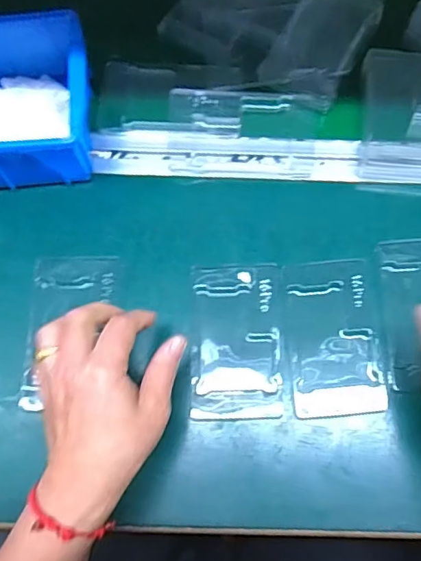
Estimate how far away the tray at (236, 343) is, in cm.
41.8
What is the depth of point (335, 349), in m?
0.416
